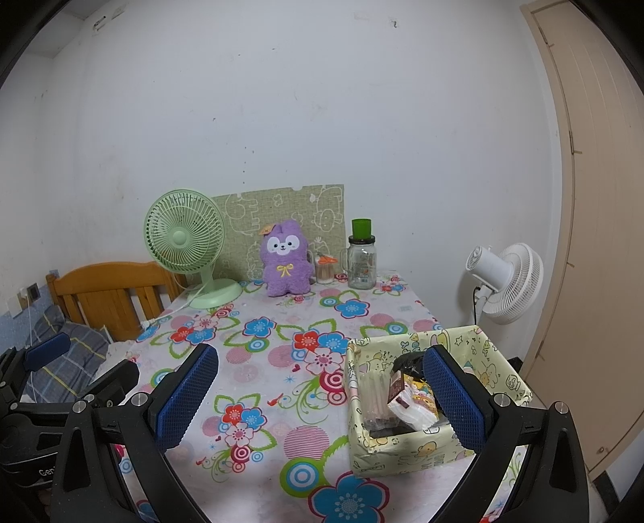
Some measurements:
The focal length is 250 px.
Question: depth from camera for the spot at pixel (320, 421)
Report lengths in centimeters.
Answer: 29.6

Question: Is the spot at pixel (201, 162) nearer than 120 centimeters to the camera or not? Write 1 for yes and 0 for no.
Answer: 1

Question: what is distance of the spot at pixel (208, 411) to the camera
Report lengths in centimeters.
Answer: 30.9

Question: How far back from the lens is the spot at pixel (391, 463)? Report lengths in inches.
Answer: 7.1

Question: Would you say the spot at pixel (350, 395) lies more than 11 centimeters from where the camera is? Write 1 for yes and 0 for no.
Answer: 1

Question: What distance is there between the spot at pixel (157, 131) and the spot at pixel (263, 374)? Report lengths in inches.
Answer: 32.5

